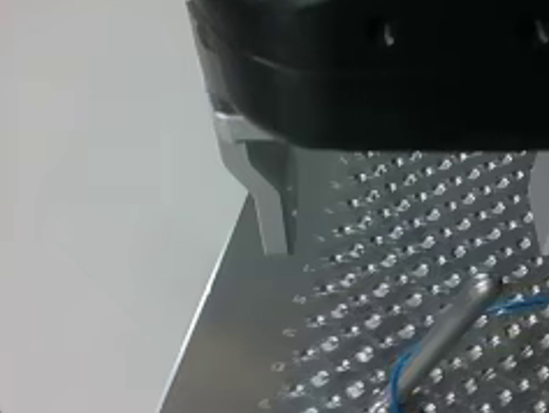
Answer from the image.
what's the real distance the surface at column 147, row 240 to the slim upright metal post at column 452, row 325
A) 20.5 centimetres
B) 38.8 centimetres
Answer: A) 20.5 centimetres
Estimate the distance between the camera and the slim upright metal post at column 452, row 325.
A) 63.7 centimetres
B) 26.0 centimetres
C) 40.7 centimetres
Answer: B) 26.0 centimetres
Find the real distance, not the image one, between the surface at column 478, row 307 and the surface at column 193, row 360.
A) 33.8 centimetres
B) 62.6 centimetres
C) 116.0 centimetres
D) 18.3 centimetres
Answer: D) 18.3 centimetres
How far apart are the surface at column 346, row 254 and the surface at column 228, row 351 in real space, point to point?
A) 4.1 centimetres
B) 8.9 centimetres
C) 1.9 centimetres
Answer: B) 8.9 centimetres
